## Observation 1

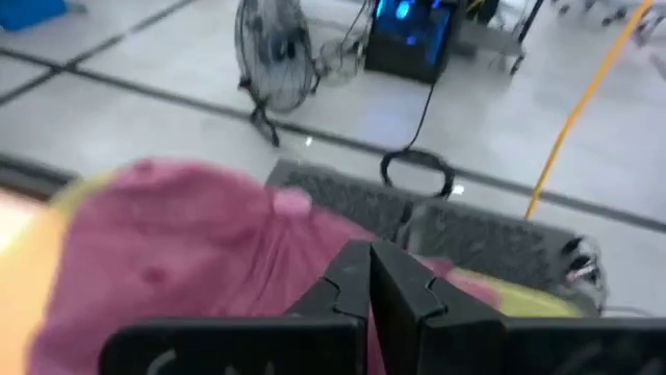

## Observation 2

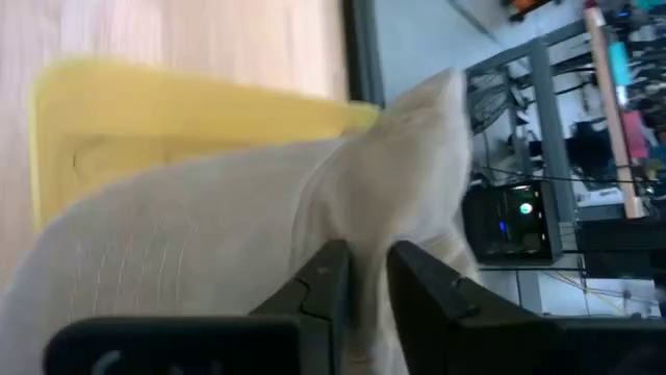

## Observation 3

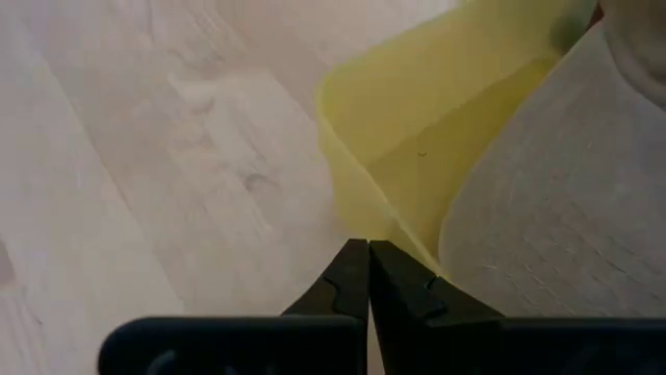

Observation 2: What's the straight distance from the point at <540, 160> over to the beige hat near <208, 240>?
Between the point at <540, 160> and the beige hat near <208, 240>, the distance is 2.66m.
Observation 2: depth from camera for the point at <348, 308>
The depth of the point at <348, 308> is 0.10m.
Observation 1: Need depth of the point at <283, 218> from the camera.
The point at <283, 218> is at a depth of 0.15m.
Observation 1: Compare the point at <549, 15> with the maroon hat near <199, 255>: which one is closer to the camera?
Between the point at <549, 15> and the maroon hat near <199, 255>, the one closer to the camera is the maroon hat near <199, 255>.
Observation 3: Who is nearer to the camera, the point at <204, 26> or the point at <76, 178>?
Between the point at <204, 26> and the point at <76, 178>, the one closer to the camera is the point at <76, 178>.
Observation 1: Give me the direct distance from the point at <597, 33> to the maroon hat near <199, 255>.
The distance from the point at <597, 33> to the maroon hat near <199, 255> is 4.12m.
